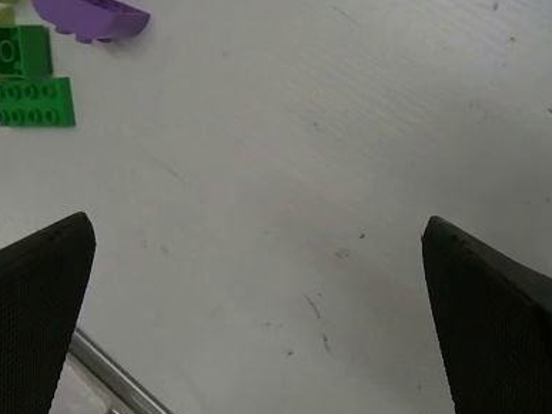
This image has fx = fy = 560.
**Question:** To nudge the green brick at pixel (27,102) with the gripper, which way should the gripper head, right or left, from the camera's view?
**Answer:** Left

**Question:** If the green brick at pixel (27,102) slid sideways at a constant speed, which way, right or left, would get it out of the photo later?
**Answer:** Right

